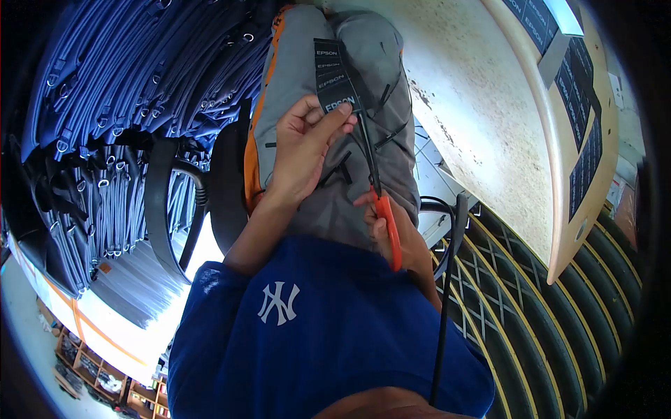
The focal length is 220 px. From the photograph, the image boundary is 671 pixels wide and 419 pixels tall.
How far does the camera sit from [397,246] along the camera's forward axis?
0.744ft

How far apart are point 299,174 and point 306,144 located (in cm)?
3.2

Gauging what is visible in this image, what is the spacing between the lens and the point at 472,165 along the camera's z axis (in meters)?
0.508

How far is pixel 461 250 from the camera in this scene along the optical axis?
3.214ft

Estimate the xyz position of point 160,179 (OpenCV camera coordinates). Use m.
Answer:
(-0.251, -0.049, 0.258)

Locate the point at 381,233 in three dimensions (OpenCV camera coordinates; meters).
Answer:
(0.063, 0.024, 0.225)

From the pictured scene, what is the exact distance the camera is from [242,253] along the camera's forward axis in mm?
282

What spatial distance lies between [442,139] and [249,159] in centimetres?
59.1

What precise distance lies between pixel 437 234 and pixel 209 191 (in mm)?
1155

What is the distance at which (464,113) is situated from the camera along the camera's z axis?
1.120 ft

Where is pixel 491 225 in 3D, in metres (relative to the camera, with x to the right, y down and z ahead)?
(0.936, 0.077, 0.923)

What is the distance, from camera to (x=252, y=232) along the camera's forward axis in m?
0.266

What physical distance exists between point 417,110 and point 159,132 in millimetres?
754

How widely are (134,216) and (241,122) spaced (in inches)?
17.16

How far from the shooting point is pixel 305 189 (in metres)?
0.243

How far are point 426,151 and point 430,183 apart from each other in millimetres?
167

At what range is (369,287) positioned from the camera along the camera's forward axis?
263 mm

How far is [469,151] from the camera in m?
0.462
